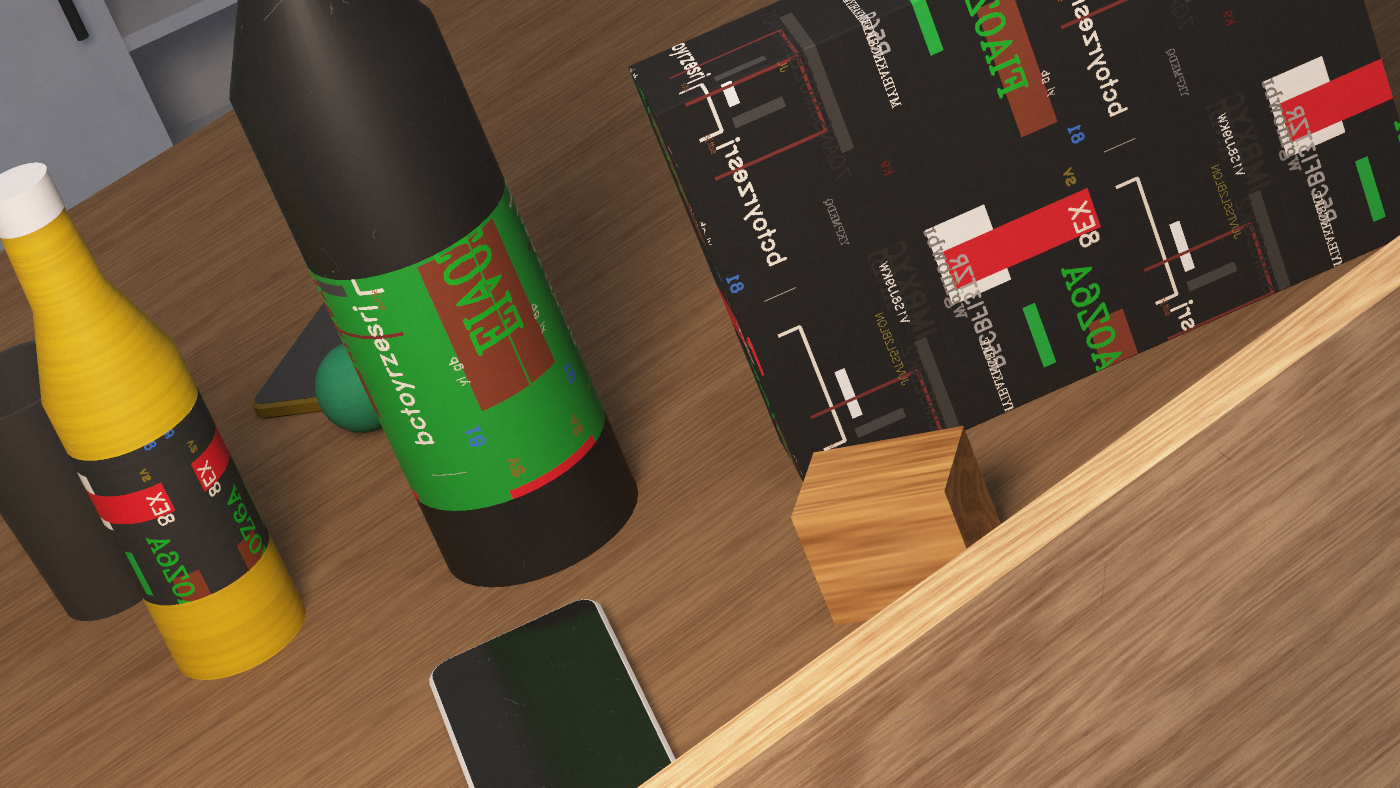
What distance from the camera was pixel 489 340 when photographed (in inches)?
59.62

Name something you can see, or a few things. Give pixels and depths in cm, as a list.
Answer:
- block [889, 517]: 142.0 cm

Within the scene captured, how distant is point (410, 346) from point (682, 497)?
14.4cm

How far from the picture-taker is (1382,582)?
1.07 m

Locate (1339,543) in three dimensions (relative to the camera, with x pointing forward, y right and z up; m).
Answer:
(1.057, 0.180, -0.042)

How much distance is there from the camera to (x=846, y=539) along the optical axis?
56.33 inches

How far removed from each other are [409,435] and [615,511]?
9.5 cm

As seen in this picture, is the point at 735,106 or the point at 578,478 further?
the point at 578,478

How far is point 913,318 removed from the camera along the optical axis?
151.7cm

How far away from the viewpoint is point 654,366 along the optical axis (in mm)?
1687

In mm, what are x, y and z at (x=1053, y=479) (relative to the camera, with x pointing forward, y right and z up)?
(1489, 140, -34)

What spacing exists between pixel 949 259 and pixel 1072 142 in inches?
2.67

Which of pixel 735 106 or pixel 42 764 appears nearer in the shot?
pixel 735 106

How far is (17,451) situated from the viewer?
5.303 feet

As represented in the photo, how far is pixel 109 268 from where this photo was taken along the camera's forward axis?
2.00m

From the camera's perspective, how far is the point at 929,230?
1.50 meters

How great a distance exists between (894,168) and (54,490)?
406 millimetres

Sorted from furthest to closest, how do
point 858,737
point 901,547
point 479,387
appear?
point 479,387
point 901,547
point 858,737
